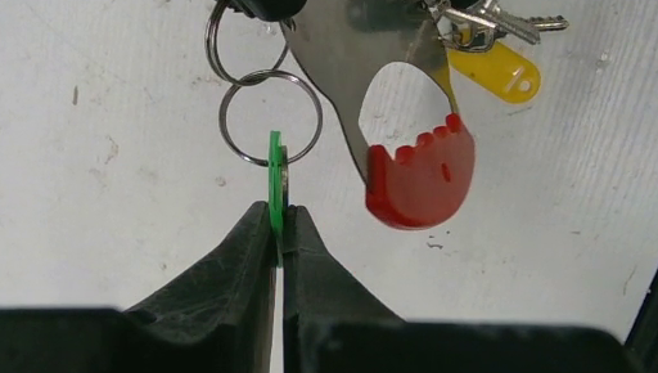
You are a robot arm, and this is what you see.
Of pixel column 564, row 290 and pixel column 573, row 35, the lower depth value goes to pixel column 573, row 35.
Of pixel column 72, row 237 and pixel column 201, row 84, the lower depth value goes to pixel column 201, row 84.
Of pixel column 174, row 111 and pixel column 276, row 4, the lower depth value goes to pixel column 276, row 4.
The camera is separated from pixel column 12, row 341 by 32 millimeters.
